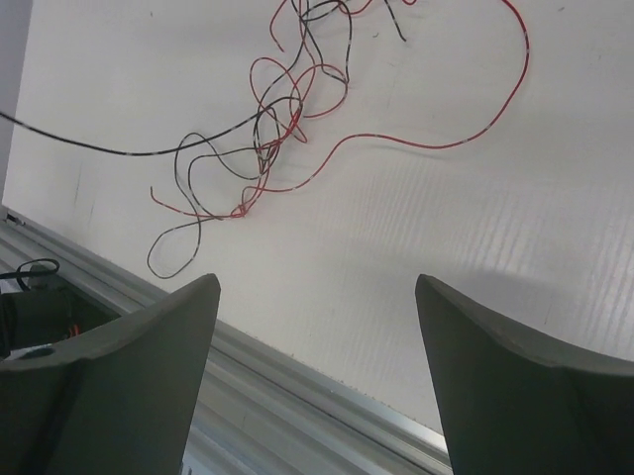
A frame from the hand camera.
Q: Guess how far pixel (x=244, y=409) is from the lens. Tell me briefly.
A: Looks like 31.8 centimeters.
Q: Tell me the distance from the viewpoint to pixel (x=525, y=260). Tell me briefly.
A: That's 22.5 centimeters.
Q: If I drew a straight line from pixel (x=525, y=260) to pixel (x=244, y=409), how long would it be? Tell me briefly.
A: approx 24.4 centimeters
Q: Who is nearer to the camera, pixel (x=394, y=116) or pixel (x=533, y=214)? Tell me briefly.
A: That would be pixel (x=533, y=214).
Q: Is the camera closer to pixel (x=400, y=275) than to pixel (x=254, y=49)?
A: Yes
Q: If I'm looking through this camera, how far away is pixel (x=19, y=85)? Tell me briefly.
A: Approximately 59.9 centimeters.
